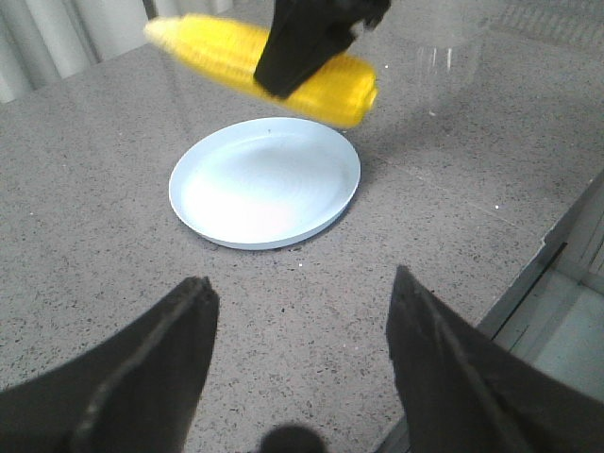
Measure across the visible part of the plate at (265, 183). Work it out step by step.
Real span ≈ 18.0 cm
Edges: (169, 184), (358, 184)
Apparent span = 358 − 169 = 189 px
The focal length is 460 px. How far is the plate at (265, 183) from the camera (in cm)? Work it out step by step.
Depth = focal length × real span ÷ apparent span = 460 × 18.0 ÷ 189 = 43.8 cm
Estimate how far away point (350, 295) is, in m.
0.36
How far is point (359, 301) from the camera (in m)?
0.35
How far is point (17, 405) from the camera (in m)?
0.07
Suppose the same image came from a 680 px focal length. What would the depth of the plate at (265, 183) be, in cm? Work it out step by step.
Depth = focal length × real span ÷ apparent span = 680 × 18.0 ÷ 189 = 64.8 cm
